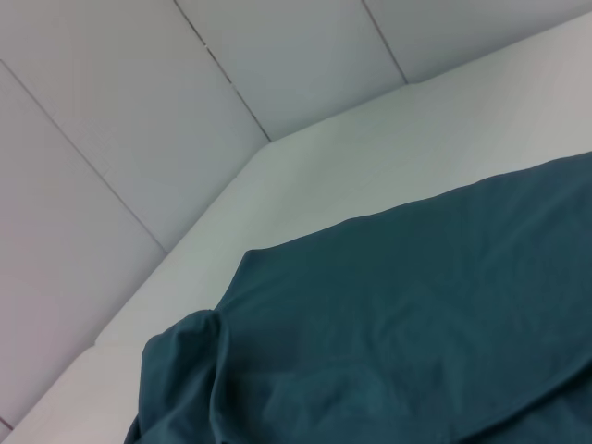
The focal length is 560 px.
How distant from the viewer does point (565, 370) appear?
355mm

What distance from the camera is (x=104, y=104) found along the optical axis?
100.9 centimetres

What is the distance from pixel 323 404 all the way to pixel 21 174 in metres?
0.67

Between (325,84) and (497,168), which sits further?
(325,84)

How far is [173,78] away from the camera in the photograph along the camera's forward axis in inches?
44.14

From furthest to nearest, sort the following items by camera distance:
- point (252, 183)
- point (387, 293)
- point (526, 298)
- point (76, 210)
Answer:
point (252, 183) → point (76, 210) → point (387, 293) → point (526, 298)

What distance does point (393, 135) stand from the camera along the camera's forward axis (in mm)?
865

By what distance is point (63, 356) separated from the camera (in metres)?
0.91

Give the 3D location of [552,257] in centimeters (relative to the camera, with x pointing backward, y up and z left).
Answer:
(-44.4, -2.6, -19.7)

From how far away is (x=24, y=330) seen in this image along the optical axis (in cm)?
87.4

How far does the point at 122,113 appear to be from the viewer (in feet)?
3.39

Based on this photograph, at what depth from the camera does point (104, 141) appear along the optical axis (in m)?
1.00

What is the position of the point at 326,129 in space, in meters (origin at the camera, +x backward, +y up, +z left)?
(-1.093, 0.185, -0.048)

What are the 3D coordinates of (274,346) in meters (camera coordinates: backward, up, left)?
(-0.572, -0.124, 0.028)

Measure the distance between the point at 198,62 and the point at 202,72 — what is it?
22 mm

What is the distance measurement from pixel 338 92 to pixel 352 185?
37.6 centimetres

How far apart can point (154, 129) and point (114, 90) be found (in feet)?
0.32

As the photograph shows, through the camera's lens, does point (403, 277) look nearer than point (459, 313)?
No

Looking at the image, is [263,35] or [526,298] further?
[263,35]

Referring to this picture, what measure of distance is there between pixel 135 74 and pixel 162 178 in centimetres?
19.8

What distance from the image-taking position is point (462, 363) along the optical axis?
1.339 ft

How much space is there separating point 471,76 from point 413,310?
1.724ft

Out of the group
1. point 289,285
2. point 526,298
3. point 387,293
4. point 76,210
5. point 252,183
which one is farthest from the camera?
point 252,183
